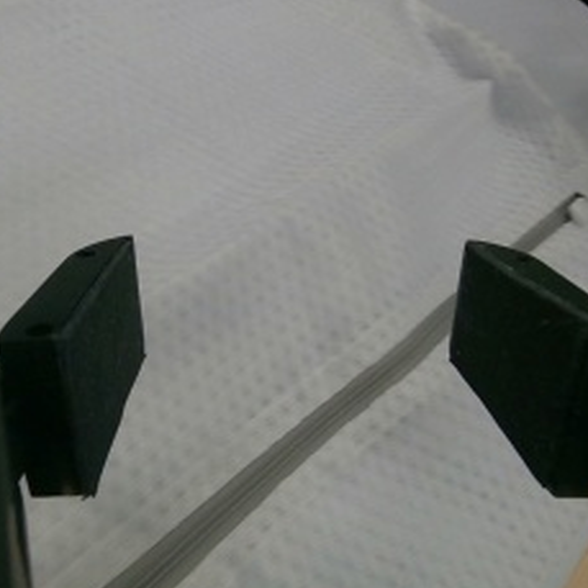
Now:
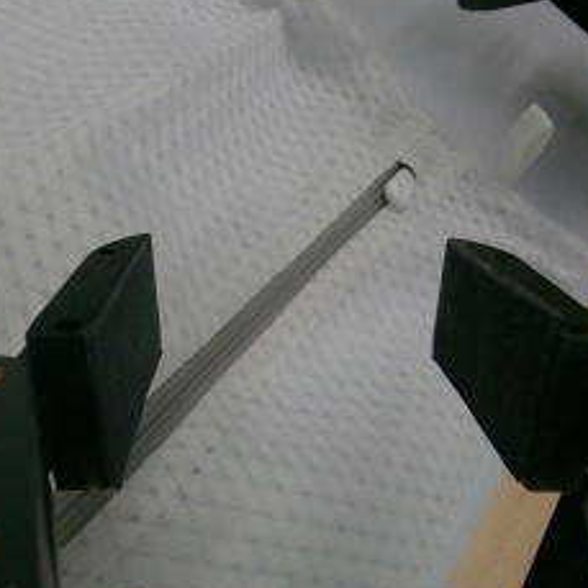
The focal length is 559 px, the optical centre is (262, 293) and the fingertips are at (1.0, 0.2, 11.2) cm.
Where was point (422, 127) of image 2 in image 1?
out of view
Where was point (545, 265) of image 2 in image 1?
out of view
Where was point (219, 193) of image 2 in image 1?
[442, 212]
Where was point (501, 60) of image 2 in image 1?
out of view
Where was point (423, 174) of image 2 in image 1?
out of view
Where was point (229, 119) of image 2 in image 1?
[449, 159]
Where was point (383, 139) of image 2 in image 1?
[565, 176]
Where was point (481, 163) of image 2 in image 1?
out of view
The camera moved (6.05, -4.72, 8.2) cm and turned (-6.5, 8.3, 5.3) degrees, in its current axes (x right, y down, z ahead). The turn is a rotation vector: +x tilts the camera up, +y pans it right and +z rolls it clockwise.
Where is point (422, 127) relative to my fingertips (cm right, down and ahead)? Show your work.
In image 1: out of view, so can't triangulate
Estimated depth ≈ 23.7 cm
Right of the camera = (x - centre x) · depth / focal length = (422 - 262) · 23.7 / 559 = 6.8 cm
Down from the camera = (y - centre y) · depth / focal length = (127 - 293) · 23.7 / 559 = -7.0 cm
Offset = (right, down, depth) - fingertips = (6.8, -7.0, 23.7) - (1.0, 0.2, 11.2) = (5.8, -7.2, 12.5) cm
Is that point where the fingertips would close? no
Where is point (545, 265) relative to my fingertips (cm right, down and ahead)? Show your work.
In image 1: out of view, so can't triangulate
Estimated depth ≈ 21.4 cm
Right of the camera = (x - centre x) · depth / focal length = (545 - 262) · 21.4 / 559 = 10.8 cm
Down from the camera = (y - centre y) · depth / focal length = (265 - 293) · 21.4 / 559 = -1.1 cm
Offset = (right, down, depth) - fingertips = (10.8, -1.1, 21.4) - (1.0, 0.2, 11.2) = (9.8, -1.3, 10.2) cm
Is that point where the fingertips would close? no
